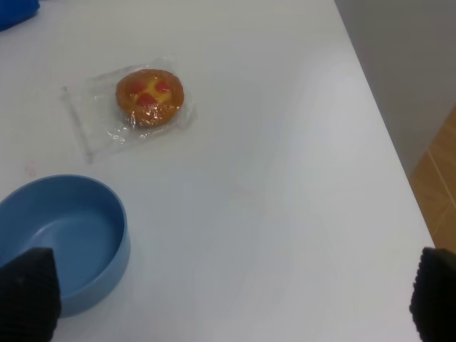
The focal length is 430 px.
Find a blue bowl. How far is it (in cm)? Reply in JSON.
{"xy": [65, 236], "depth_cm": 38.8}
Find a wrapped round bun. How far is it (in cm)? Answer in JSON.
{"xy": [149, 95], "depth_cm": 45.9}
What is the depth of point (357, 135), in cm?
47.8
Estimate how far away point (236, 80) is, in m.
0.527
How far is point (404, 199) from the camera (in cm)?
42.9
